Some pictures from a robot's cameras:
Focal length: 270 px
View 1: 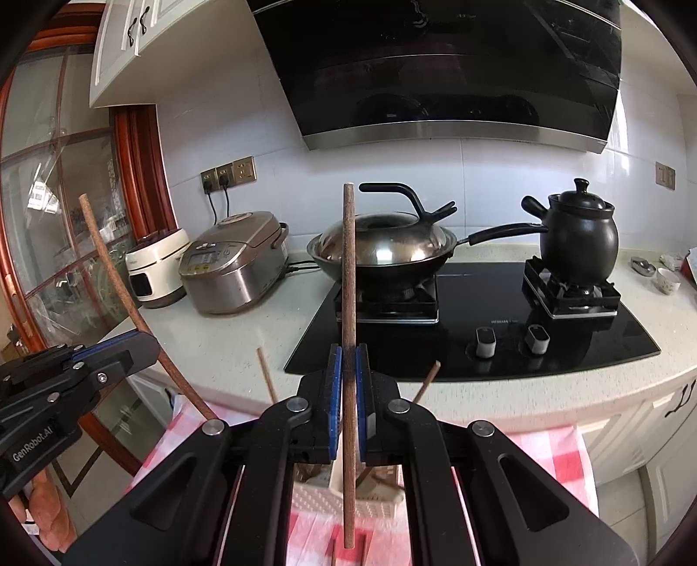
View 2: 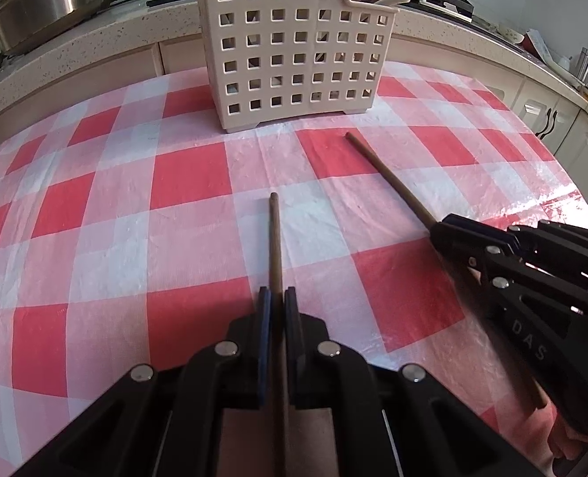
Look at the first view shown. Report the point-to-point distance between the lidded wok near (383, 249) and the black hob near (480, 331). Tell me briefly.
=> roughly 219 mm
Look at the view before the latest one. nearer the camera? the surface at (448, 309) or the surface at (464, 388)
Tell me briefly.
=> I'd say the surface at (464, 388).
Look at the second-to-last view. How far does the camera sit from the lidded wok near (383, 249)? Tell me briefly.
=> About 457 mm.
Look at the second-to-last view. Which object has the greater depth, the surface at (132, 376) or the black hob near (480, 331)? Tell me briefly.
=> the surface at (132, 376)
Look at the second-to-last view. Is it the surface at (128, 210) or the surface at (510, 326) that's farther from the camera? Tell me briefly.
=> The surface at (128, 210) lies farther out.
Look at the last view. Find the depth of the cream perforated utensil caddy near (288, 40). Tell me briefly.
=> Depth: 152 mm.
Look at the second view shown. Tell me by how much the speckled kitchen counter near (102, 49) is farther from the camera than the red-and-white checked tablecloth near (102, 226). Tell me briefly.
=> About 42 mm further away.
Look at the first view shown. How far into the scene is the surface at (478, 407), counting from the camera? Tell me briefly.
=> It's 324 mm away.
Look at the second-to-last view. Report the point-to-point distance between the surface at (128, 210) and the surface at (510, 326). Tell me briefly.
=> approx 1399 mm
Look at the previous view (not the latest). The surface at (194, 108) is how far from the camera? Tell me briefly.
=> Estimated at 744 mm.
